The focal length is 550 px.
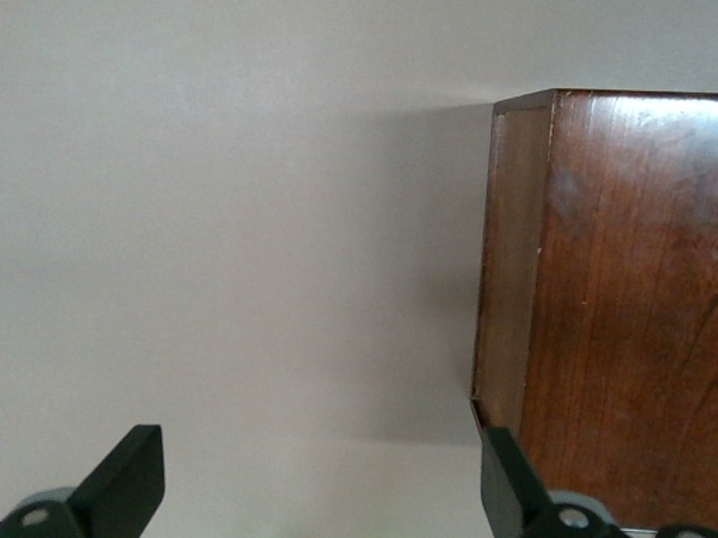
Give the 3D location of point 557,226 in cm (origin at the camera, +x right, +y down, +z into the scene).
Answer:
(14.2, -3.1, 38.7)

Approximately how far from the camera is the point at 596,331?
1.331 feet

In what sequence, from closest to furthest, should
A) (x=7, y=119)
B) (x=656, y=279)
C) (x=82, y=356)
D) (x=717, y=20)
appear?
(x=656, y=279), (x=717, y=20), (x=7, y=119), (x=82, y=356)

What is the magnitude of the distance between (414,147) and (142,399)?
0.450 m

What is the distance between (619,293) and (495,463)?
1.005 feet

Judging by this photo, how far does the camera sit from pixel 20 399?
683 millimetres

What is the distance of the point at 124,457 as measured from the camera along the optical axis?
0.132 m

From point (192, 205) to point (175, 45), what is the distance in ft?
0.566

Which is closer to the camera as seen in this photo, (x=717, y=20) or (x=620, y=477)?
(x=620, y=477)

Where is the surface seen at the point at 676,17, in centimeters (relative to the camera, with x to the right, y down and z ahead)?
(32.3, -25.6, 54.1)

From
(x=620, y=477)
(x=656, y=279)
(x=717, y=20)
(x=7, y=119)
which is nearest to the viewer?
(x=656, y=279)

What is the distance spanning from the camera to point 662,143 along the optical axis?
0.370m

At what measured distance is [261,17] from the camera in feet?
1.835

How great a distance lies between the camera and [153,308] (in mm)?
645

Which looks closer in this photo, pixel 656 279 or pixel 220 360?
pixel 656 279

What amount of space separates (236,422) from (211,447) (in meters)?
0.050

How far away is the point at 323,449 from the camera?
2.231 ft

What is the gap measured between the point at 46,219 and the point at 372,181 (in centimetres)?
38.1

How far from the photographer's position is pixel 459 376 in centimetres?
64.7

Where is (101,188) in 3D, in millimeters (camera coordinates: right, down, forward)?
(-294, -92, 613)

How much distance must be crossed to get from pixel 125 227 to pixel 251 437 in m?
0.297

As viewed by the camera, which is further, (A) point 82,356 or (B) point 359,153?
(A) point 82,356

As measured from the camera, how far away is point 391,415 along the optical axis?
0.664 meters
